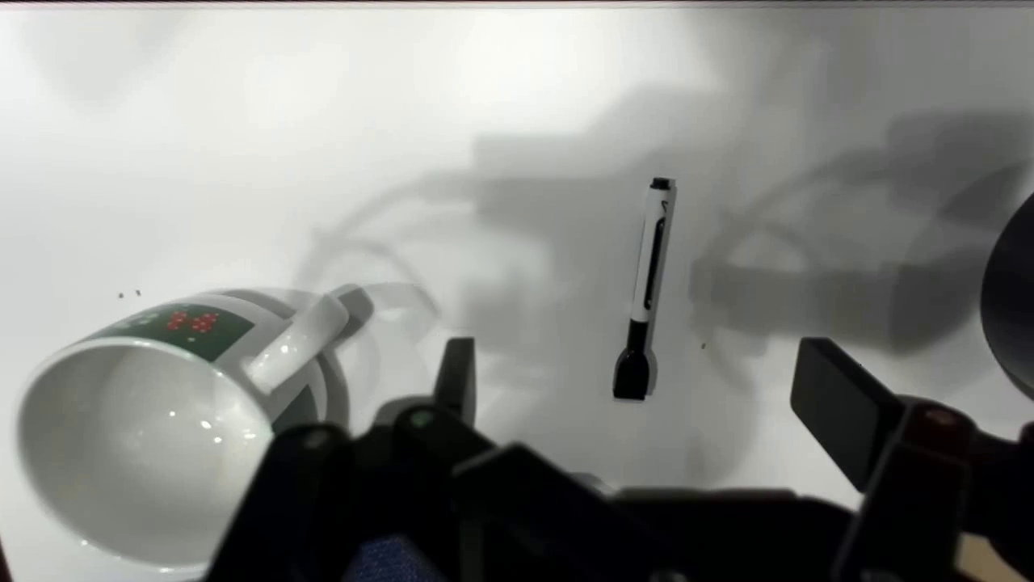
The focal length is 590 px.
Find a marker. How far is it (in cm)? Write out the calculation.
Pixel: (633, 360)
Edge pixels: (629, 399), (658, 177)
Size in pixels = sqrt((658 - 629)**2 + (399 - 177)**2) = 224 px
Real size ~ 12.2 cm
Depth = focal length * real size / size in pixels = 590 * 12.2 / 224 = 32.1 cm
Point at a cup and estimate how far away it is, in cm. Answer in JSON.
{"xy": [159, 402], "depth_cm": 32.2}
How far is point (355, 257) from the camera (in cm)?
32.1
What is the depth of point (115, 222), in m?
0.32
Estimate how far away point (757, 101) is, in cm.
29.1
